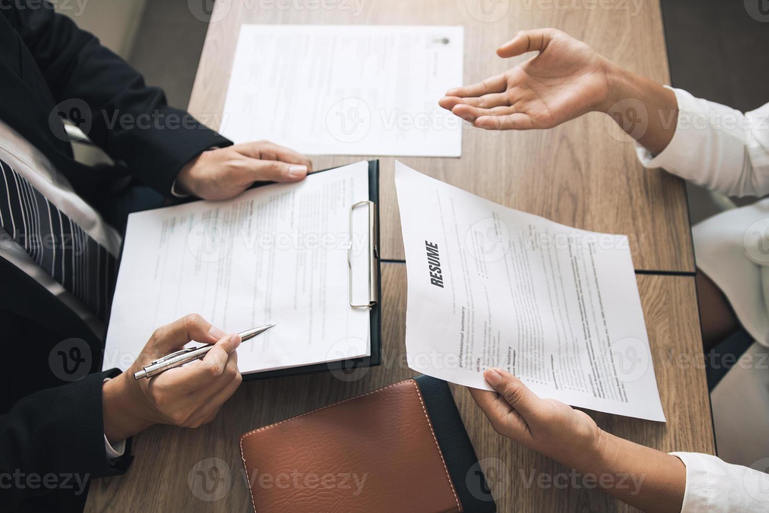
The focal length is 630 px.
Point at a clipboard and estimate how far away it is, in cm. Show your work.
Pixel: (373, 289)
Opposite edges: (255, 379), (377, 160)
Apparent size = √((377 − 255)² + (379 − 160)²) = 251 px
Physical size ≈ 23.5 cm
Distance = focal length × physical size / apparent size = 630 × 23.5 / 251 = 59.0 cm
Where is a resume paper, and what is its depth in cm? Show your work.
Pixel: (522, 300)
Opposite edges: (402, 226), (658, 392)
Apparent size = √((658 − 402)² + (392 − 226)²) = 305 px
Physical size ≈ 29.5 cm
Distance = focal length × physical size / apparent size = 630 × 29.5 / 305 = 60.9 cm
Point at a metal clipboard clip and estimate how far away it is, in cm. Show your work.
Pixel: (371, 255)
Opposite edges: (366, 200), (366, 308)
Apparent size = 308 − 200 = 108 px
Physical size ≈ 10.2 cm
Distance = focal length × physical size / apparent size = 630 × 10.2 / 108 = 59.5 cm
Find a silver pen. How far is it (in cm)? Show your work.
Pixel: (189, 355)
Opposite edges: (134, 375), (274, 324)
Apparent size = √((274 − 134)² + (375 − 324)²) = 149 px
Physical size ≈ 13.2 cm
Distance = focal length × physical size / apparent size = 630 × 13.2 / 149 = 55.8 cm
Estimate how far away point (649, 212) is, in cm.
70.4
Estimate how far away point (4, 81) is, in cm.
67.0
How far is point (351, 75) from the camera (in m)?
0.795
